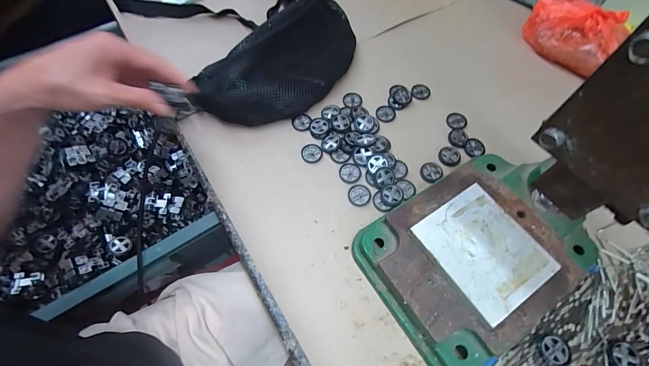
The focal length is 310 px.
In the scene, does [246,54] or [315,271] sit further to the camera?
[246,54]

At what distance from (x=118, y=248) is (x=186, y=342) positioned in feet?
0.495

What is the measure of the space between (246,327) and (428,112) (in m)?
0.397

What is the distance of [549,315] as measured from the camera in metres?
0.314

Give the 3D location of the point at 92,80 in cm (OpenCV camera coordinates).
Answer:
(-19.5, -8.6, 26.1)

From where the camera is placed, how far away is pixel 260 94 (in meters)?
0.398

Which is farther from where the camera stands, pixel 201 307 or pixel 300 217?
pixel 201 307

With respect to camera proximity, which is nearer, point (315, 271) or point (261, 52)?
point (315, 271)

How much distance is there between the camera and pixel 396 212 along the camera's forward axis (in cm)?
32.4

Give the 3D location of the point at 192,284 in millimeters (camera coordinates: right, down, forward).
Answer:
(-188, 144, 441)

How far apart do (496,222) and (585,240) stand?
0.107 metres

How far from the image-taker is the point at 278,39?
15.98 inches

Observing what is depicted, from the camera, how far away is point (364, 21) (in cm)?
70.2

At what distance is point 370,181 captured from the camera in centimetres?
38.7

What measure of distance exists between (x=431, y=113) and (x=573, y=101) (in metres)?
0.296

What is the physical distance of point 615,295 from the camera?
1.056ft

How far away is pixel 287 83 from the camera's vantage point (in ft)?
1.348

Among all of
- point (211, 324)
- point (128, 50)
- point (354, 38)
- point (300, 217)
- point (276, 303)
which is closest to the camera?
point (128, 50)

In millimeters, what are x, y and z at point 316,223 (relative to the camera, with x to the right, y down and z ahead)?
(-9, 47, 361)

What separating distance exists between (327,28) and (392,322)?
402 mm

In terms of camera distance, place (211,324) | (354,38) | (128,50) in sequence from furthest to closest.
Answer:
(354,38), (211,324), (128,50)

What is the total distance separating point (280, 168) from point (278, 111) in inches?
3.17

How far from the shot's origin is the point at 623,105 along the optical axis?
13.4 centimetres
